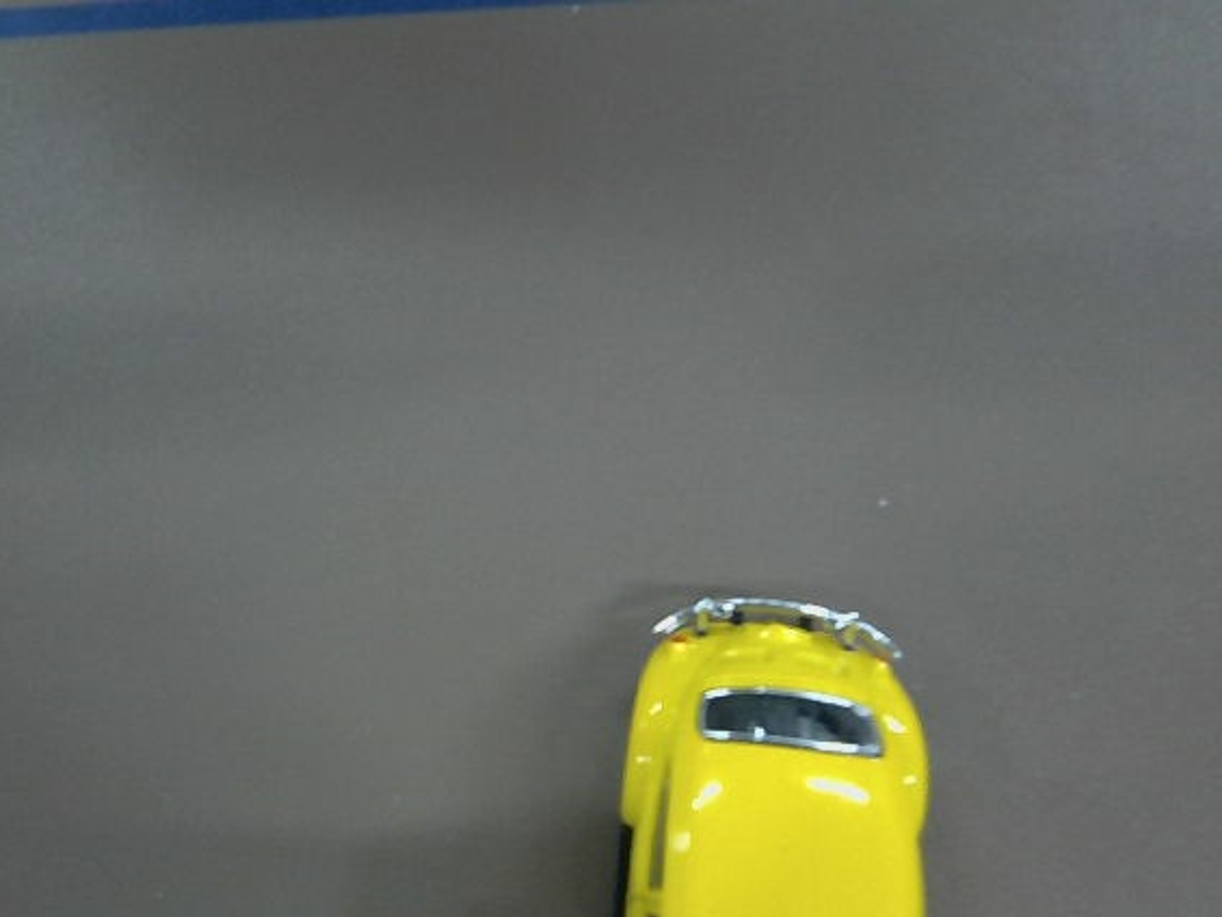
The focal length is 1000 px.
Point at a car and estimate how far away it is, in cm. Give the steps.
Pixel: (777, 755)
Endpoints: (622, 816), (922, 820)
Size in the image = √((922 - 622)² + (820 - 816)²) = 300 px
Real size ≈ 4.8 cm
Depth = focal length × real size / size in the image = 1000 × 4.8 / 300 = 16.0 cm
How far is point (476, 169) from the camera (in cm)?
22.6
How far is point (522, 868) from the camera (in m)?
0.175
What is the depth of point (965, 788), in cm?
17.2
